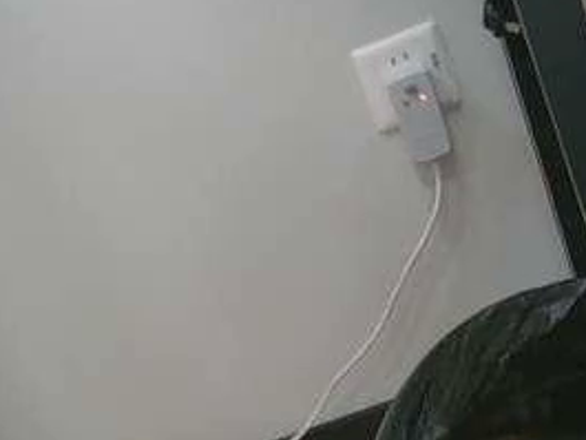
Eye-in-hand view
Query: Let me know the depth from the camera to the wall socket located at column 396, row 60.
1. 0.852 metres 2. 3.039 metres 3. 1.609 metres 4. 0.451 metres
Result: 1.
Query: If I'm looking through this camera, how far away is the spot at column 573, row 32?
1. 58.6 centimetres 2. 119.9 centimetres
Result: 1.
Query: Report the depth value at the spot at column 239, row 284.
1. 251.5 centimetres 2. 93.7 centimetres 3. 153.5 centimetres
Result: 2.
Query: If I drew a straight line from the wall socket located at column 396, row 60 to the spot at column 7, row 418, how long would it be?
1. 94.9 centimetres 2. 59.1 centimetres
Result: 2.
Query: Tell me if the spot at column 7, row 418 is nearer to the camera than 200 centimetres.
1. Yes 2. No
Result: 1.
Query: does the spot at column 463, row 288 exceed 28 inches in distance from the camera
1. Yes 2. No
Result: 1.
